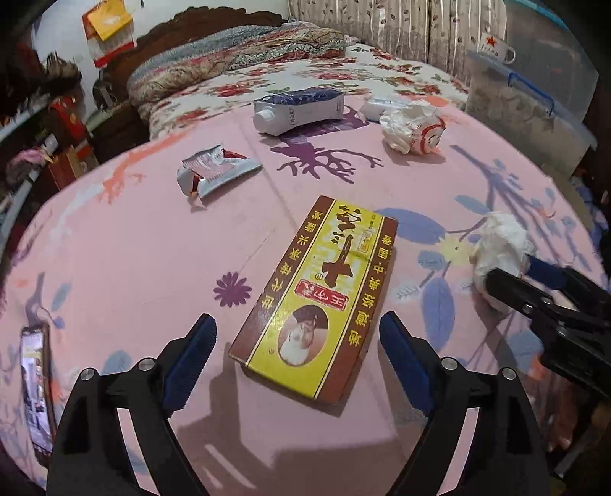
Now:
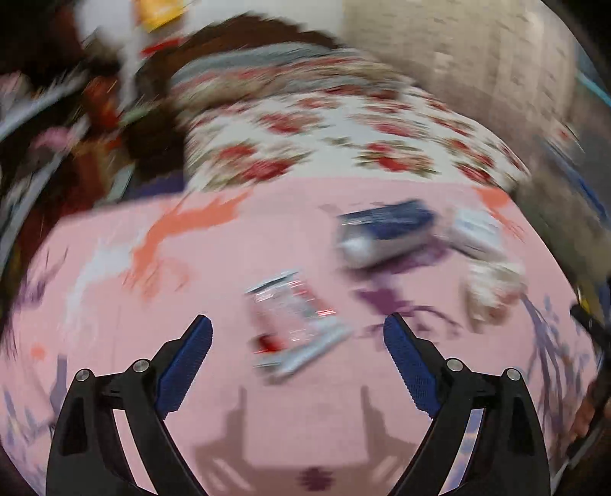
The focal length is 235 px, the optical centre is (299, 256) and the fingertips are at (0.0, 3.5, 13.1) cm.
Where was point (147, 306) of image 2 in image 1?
[111, 203]
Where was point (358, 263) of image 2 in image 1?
[267, 125]
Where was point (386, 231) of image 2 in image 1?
[294, 100]
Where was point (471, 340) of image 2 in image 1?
[395, 170]
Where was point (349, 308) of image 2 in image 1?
[265, 157]
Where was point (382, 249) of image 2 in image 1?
[291, 114]
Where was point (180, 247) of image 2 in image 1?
[139, 165]
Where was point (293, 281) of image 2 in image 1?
[217, 150]
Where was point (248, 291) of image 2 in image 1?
[181, 163]
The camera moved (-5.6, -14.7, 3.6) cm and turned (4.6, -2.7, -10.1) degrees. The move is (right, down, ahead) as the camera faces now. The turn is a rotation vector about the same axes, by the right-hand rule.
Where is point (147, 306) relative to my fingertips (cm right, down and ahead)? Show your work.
In image 1: (111, 203)
Lens distortion: too large to triangulate
Depth by eye ≈ 21.0 cm
Right of the camera ≈ -16.4 cm
Down from the camera ≈ 5.5 cm
Offset = (right, down, depth) - fingertips = (-16.4, 5.5, 21.0) - (0.0, 3.5, 13.1) = (-16.4, 2.0, 7.9) cm
If I closed now, would that point be between the fingertips? no
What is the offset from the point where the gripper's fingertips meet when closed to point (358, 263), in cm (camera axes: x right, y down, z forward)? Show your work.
In image 1: (267, 125)
Lens distortion: too large to triangulate
Depth by eye ≈ 22.7 cm
Right of the camera = (x - centre x) · depth / focal length = (358 - 299) · 22.7 / 235 = 5.7 cm
Down from the camera = (y - centre y) · depth / focal length = (263 - 256) · 22.7 / 235 = 0.7 cm
Offset = (right, down, depth) - fingertips = (5.7, 0.7, 22.7) - (0.0, 3.5, 13.1) = (5.7, -2.8, 9.6) cm
If I closed now, would that point be between the fingertips? no
